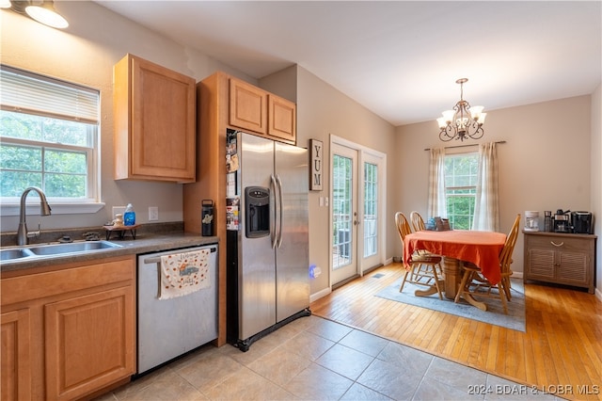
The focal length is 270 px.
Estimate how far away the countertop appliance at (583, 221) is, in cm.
360.5
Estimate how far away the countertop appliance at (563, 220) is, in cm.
375.8
